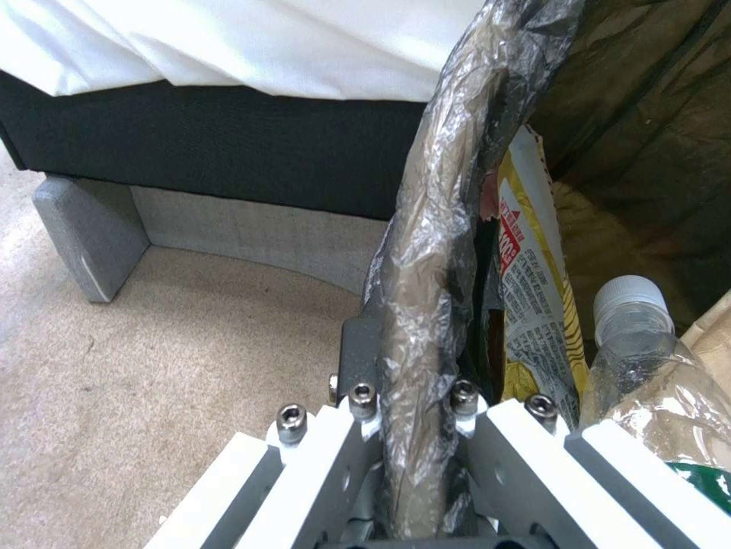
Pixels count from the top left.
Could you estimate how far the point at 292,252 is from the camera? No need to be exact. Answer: 60 centimeters.
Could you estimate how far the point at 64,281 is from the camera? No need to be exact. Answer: 59 centimeters.
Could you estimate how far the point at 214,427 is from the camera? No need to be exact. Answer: 48 centimeters.
